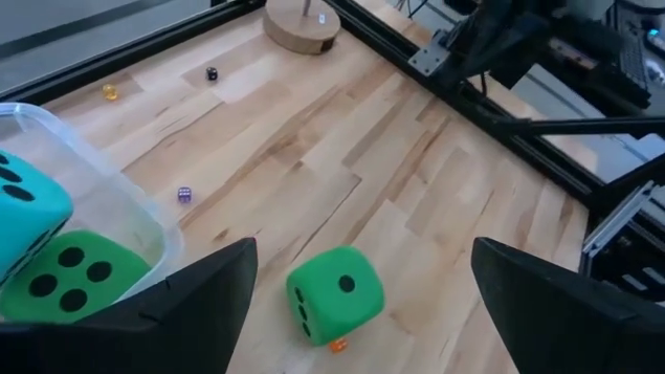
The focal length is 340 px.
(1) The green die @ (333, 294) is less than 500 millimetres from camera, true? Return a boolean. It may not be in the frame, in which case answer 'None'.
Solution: true
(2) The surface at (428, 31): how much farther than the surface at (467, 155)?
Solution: 170 millimetres
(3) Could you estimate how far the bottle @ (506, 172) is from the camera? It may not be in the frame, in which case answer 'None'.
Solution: None
